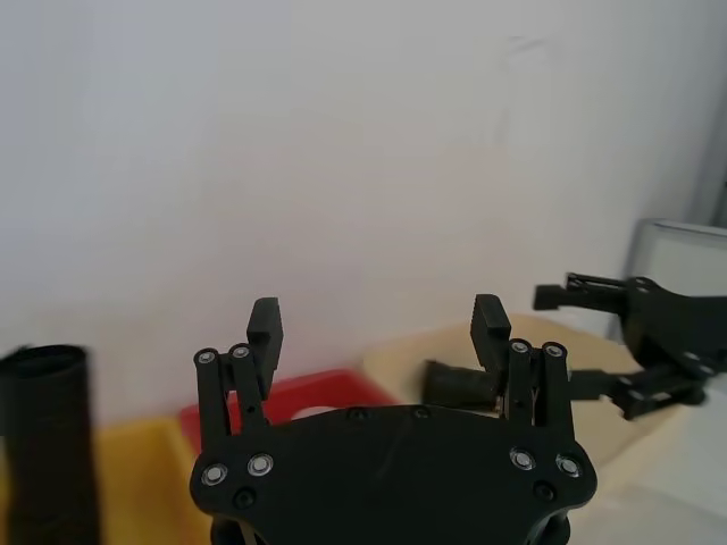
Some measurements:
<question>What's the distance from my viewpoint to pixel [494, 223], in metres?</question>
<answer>That's 0.612 m.</answer>
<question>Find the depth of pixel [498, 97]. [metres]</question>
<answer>That's 0.550 m.</answer>
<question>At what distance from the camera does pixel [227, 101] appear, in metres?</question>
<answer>Maybe 0.365 m.</answer>
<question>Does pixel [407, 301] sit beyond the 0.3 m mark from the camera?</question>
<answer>yep</answer>
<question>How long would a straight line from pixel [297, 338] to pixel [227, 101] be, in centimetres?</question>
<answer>They're about 22.9 cm apart.</answer>
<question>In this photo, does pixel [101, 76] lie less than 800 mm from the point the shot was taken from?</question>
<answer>yep</answer>
